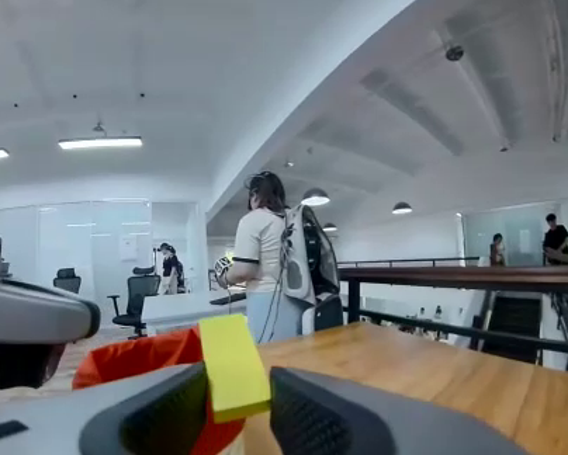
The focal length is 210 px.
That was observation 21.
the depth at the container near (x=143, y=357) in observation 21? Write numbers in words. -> twenty-one centimetres
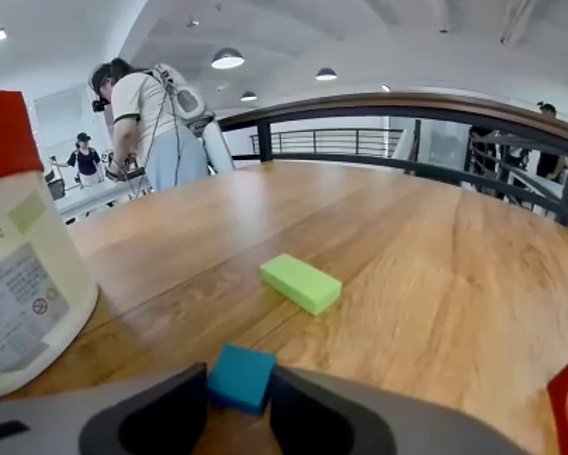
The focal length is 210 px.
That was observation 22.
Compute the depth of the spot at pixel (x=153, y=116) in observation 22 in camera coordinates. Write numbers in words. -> eighty-five centimetres
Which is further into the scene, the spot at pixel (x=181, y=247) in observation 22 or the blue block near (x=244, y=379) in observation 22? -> the spot at pixel (x=181, y=247) in observation 22
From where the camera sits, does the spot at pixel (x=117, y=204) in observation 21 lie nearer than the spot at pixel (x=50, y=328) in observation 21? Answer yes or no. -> no
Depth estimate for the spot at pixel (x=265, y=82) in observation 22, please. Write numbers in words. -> five hundred seventy-six centimetres
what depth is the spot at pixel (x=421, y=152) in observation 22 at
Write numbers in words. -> five hundred fifty-seven centimetres
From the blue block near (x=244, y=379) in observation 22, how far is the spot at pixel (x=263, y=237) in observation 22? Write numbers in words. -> eighteen centimetres
